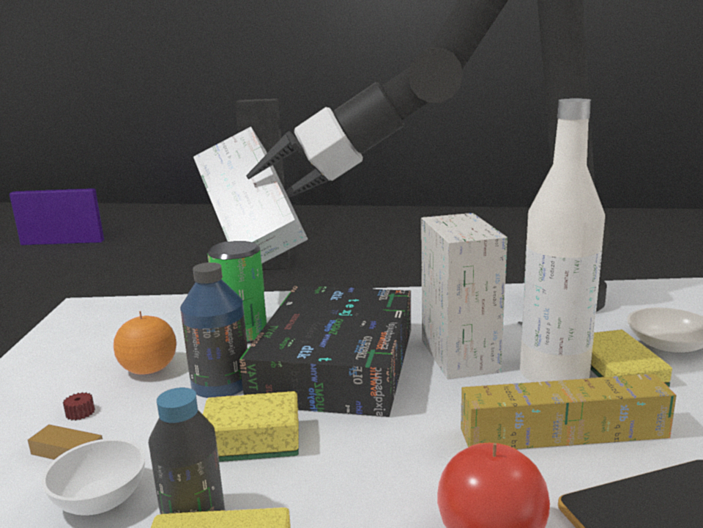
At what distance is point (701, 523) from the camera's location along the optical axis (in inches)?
19.50

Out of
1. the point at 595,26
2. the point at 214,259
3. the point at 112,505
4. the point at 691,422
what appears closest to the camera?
the point at 112,505

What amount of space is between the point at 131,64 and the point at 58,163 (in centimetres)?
87.9

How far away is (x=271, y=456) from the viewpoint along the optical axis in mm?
605

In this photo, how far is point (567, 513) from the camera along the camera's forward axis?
51.5cm

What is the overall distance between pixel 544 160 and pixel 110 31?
8.997ft

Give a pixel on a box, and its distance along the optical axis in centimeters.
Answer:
(332, 349), 68.5 centimeters

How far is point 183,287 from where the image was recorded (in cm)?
284.1

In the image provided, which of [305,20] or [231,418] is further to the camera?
[305,20]

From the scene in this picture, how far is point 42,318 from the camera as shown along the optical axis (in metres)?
2.572

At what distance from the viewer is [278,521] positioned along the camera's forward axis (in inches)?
19.18

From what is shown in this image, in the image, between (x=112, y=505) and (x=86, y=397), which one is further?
(x=86, y=397)

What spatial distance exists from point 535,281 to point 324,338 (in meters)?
0.235

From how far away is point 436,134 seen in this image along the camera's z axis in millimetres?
3828

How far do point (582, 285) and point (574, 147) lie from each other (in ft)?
0.460

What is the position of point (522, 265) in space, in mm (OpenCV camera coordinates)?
(774, 8, 2930)

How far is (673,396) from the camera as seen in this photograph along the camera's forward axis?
59.5 cm

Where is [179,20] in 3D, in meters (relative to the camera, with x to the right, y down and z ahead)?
(-1.029, -1.459, 3.878)
